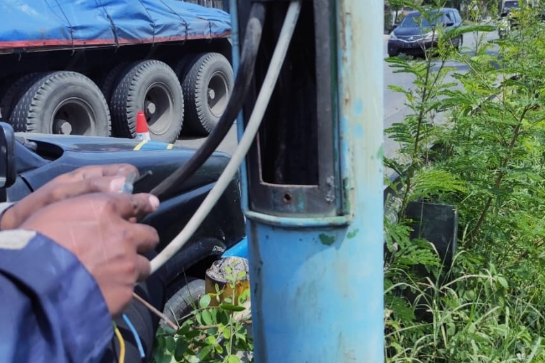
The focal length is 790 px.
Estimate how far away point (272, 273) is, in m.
1.781
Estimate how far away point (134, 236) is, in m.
1.551
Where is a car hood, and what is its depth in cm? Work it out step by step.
Position in the image: (115, 153)
Opposite edges: (18, 141), (224, 168)
Size in pixels = sqrt((224 - 18)**2 + (168 - 141)**2) = 208 px
Actual size ~ 101.0 cm
Depth = focal length * actual size / size in pixels = 790 * 101.0 / 208 = 383.6 cm
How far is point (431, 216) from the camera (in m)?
3.617
